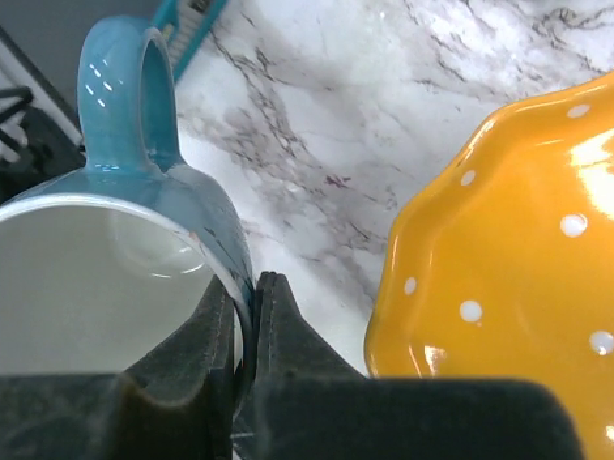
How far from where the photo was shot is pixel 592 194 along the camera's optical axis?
183mm

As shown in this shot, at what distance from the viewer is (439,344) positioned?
0.205m

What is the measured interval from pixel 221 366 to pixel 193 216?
0.160ft

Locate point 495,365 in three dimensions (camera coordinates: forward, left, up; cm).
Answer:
(19.9, -7.1, -5.1)

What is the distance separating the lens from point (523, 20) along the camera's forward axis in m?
0.242

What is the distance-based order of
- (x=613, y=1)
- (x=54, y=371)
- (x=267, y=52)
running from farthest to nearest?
(x=267, y=52)
(x=613, y=1)
(x=54, y=371)

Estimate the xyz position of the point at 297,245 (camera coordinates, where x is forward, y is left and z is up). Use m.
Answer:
(0.294, 0.006, -0.008)

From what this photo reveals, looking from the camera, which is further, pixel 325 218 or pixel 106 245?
pixel 325 218

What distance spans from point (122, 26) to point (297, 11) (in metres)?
0.192

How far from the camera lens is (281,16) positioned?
0.973 feet

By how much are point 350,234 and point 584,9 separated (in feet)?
0.492

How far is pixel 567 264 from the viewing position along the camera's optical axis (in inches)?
7.40

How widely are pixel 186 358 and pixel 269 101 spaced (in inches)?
9.25

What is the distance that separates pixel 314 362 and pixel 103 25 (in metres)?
0.093

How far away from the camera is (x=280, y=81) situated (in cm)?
29.7

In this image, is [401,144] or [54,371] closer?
[54,371]

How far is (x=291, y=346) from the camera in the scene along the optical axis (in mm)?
93

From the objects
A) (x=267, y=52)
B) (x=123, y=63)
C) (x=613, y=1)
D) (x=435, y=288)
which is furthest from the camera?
(x=267, y=52)

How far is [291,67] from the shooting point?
294 mm

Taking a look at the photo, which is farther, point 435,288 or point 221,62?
point 221,62

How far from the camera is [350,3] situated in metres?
0.278

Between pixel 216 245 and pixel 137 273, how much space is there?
0.246 ft

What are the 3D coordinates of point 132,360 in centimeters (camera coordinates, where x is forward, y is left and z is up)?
(17.2, 6.0, -4.4)
